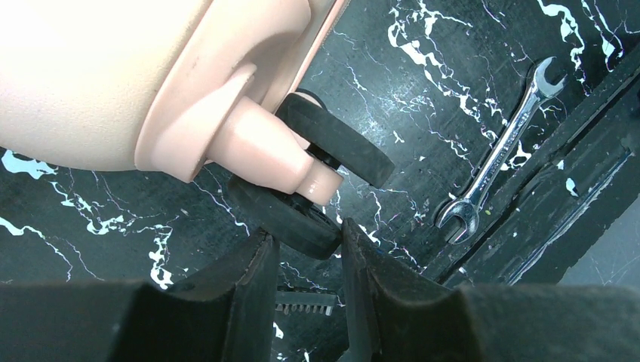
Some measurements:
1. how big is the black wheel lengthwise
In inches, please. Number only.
1.8
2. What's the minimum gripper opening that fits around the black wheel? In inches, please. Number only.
0.7
